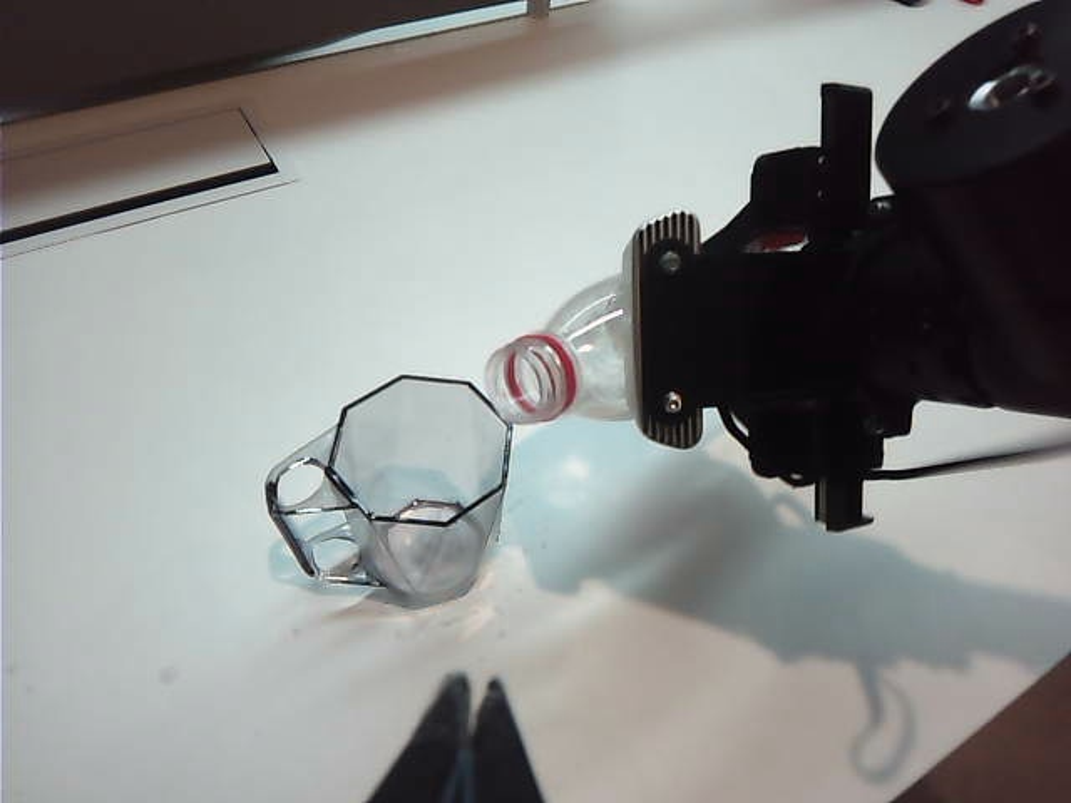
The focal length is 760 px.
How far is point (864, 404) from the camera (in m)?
0.28
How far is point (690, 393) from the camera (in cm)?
26.1
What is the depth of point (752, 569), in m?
0.43
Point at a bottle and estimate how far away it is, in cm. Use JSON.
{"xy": [571, 367], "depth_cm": 26.9}
